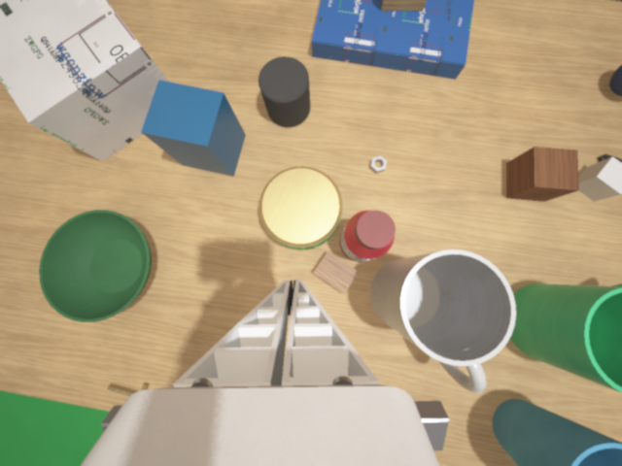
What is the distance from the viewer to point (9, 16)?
259mm

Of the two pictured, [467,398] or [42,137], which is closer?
[467,398]

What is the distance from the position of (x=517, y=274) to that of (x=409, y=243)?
0.117 meters

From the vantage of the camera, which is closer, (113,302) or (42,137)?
(113,302)

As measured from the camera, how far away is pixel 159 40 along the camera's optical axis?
0.350 m

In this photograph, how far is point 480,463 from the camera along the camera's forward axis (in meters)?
0.269

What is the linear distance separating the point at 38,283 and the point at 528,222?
21.43 inches

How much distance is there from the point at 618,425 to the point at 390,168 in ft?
1.111

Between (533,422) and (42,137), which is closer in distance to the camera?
(533,422)

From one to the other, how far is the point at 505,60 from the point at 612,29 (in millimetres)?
136

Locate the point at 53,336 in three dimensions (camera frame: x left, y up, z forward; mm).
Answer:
(277, -112, 299)

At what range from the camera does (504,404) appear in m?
0.272

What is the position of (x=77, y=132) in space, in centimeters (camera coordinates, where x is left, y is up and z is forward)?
(23.5, 10.1, 27.8)

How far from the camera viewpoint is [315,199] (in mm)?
277

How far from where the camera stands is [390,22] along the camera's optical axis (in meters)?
0.318

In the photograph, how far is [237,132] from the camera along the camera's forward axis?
0.990 feet

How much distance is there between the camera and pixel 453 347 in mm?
208

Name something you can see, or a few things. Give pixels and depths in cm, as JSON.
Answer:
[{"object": "bowl", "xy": [94, 266], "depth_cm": 30.5}, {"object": "bottle", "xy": [368, 235], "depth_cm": 21.5}, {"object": "nut", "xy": [379, 160], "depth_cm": 31.3}, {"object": "cylinder", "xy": [286, 90], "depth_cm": 27.8}, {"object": "mug", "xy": [448, 309], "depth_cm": 26.6}, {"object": "block", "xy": [335, 272], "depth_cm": 28.6}]
